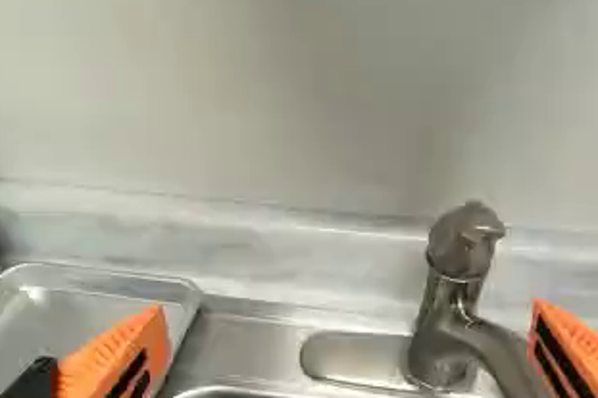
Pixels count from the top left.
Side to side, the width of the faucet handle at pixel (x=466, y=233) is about 4.6 centimetres.
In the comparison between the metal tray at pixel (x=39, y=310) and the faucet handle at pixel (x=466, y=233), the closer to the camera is the faucet handle.
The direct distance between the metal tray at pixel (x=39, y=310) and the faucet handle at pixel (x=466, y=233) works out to 47.1 centimetres.
